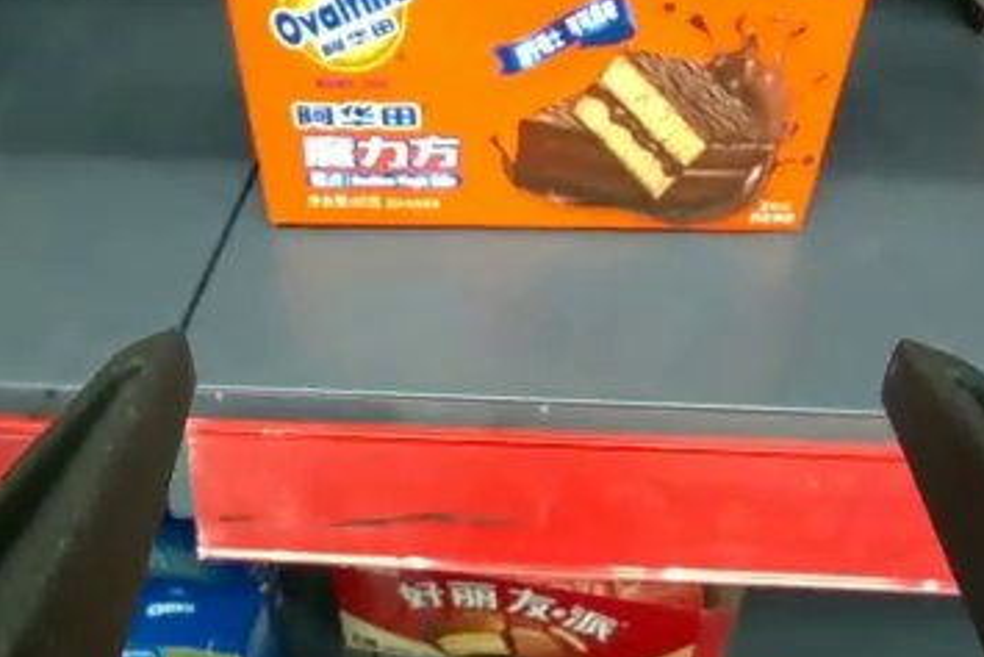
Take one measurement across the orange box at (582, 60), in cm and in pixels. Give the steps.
True span ≈ 17.2 cm
Edges: (239, 60), (846, 60)
Span in the image = 846 − 239 = 607 px
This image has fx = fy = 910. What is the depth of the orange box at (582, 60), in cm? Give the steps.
Depth = focal length × true span ÷ span in the image = 910 × 17.2 ÷ 607 = 25.8 cm
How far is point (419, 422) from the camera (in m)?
0.24
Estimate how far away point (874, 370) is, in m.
0.25
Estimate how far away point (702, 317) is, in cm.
26.3
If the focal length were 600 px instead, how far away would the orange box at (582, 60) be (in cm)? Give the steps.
Depth = focal length × true span ÷ span in the image = 600 × 17.2 ÷ 607 = 17.0 cm
